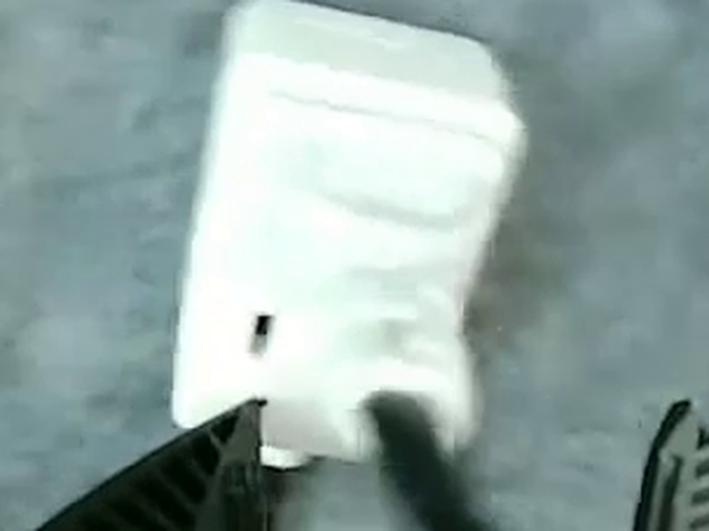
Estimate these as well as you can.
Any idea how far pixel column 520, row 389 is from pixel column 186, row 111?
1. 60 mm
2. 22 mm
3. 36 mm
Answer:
1
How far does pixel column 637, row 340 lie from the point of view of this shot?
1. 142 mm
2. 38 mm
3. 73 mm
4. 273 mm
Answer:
1
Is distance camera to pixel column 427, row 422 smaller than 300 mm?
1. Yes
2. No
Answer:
1
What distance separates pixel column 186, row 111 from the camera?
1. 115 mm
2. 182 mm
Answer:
1
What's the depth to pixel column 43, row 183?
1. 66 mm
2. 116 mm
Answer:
2
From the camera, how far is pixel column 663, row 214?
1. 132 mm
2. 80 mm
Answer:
1
